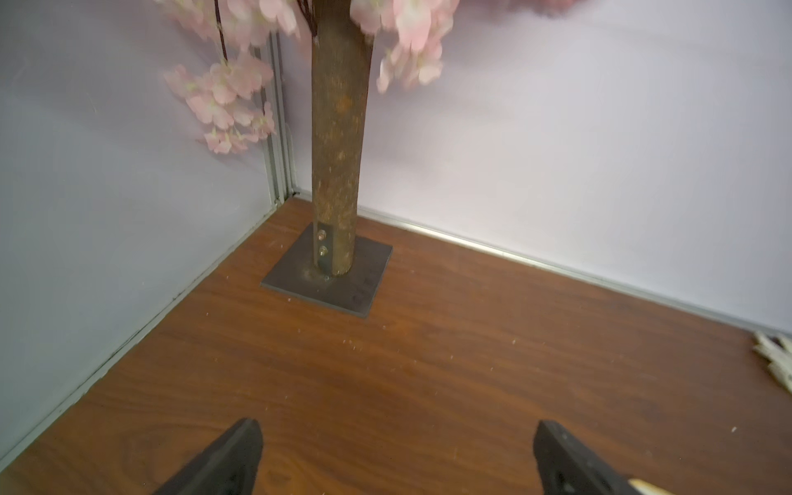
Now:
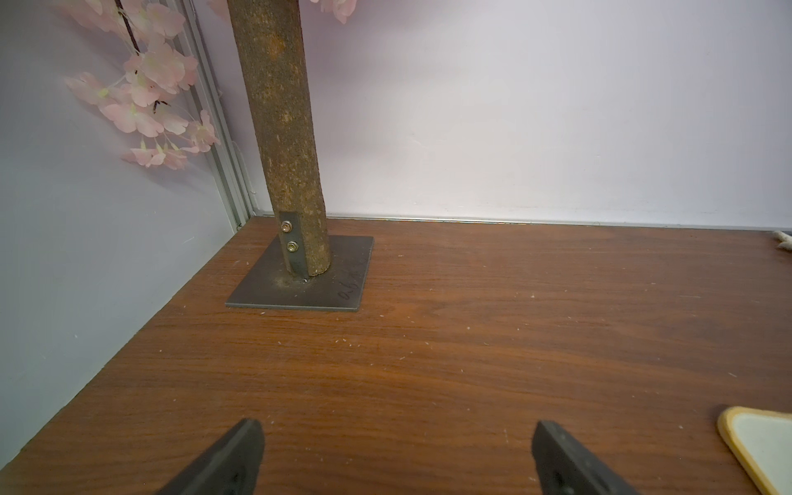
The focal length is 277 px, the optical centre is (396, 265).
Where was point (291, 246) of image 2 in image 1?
[322, 250]
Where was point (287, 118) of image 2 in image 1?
[341, 156]
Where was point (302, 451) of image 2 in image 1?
[306, 425]
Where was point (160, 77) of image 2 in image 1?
[240, 86]
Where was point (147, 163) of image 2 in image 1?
[216, 150]
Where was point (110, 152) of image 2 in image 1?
[187, 134]
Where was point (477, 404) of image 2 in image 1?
[440, 424]
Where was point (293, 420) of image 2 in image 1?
[302, 399]
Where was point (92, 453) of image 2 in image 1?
[158, 386]
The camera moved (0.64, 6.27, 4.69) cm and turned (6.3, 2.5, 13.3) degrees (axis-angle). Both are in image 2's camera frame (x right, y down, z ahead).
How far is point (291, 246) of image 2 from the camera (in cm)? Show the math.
In image 1: (322, 250)
Lens distortion: small
With the camera's turn undone = (322, 250) rotated by (-6.3, -2.5, -13.3) degrees = (311, 299)
Disparity in y = 299 - 246 = 53 px
Pixels from centre = 299 - 265 = 34 px
Depth = (focal length × move down - pixels from centre × move ahead) / disparity = (277 × 6.27 - 34 × 4.69) / 53 = (1736.79 - 159.46) / 53 = 1577.33 / 53 = 29.8 cm
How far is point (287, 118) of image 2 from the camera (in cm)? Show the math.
In image 1: (341, 156)
Lens distortion: small, but non-square pixels can throw off triangulation
Estimated depth ≈ 23.5 cm
